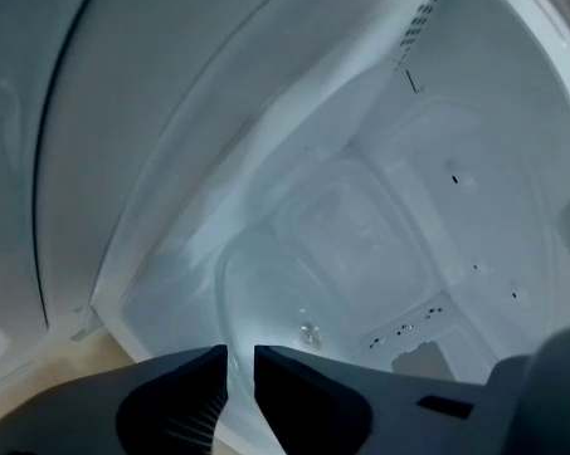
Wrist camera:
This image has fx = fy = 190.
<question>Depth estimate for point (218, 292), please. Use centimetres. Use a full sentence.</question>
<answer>Point (218, 292) sits 14.4 centimetres from the camera.</answer>
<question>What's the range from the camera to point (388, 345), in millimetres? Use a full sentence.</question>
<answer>Point (388, 345) sits 264 millimetres from the camera.</answer>
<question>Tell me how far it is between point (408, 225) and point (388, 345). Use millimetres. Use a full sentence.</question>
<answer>A string stretched from point (408, 225) to point (388, 345) would measure 186 millimetres.</answer>
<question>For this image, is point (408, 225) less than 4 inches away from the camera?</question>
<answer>no</answer>
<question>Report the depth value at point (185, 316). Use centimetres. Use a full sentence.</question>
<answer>Point (185, 316) lies at roughly 10.5 centimetres from the camera.</answer>
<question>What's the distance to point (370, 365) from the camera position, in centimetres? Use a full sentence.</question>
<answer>The estimated depth of point (370, 365) from the camera is 24.7 centimetres.</answer>
